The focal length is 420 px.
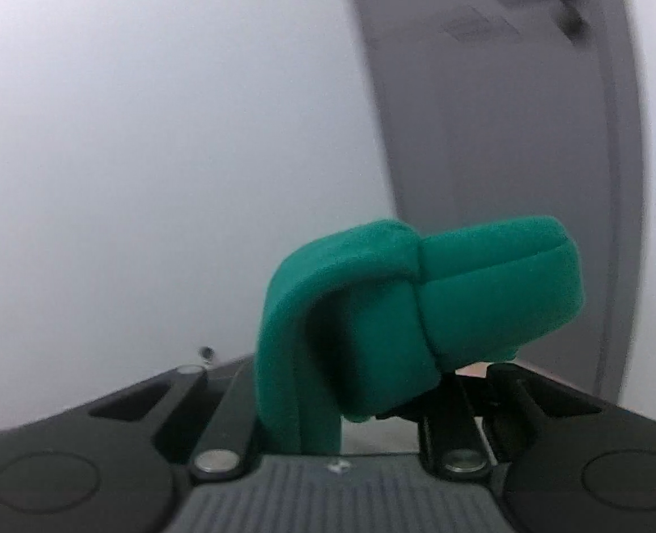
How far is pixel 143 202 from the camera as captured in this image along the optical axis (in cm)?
118.4

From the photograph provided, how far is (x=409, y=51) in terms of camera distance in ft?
3.769

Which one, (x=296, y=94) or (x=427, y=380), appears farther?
(x=296, y=94)

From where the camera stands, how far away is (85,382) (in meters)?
1.242

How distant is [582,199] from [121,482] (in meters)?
0.929

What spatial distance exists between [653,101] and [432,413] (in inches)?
31.93

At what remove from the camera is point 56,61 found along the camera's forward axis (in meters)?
0.947

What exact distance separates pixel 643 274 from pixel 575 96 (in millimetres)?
401

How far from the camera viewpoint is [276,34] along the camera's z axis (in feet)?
3.933

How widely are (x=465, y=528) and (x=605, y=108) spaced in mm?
893

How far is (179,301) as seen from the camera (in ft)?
4.295

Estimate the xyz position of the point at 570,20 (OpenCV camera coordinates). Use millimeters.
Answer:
(502, -501, 652)

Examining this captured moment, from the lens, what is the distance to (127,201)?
1161mm

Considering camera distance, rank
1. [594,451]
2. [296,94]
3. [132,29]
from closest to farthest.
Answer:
[594,451], [132,29], [296,94]

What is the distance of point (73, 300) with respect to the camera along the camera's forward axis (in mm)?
1164

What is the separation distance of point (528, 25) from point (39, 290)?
5.093ft

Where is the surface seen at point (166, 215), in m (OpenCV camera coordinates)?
(-0.499, -0.152, 1.222)

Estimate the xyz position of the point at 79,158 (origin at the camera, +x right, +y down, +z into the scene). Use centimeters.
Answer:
(-74.4, -30.7, 106.2)

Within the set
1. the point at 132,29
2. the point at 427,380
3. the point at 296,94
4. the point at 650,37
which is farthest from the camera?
the point at 296,94

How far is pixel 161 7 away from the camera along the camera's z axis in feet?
3.377

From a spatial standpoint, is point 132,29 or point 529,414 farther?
point 132,29

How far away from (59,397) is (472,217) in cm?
149.8
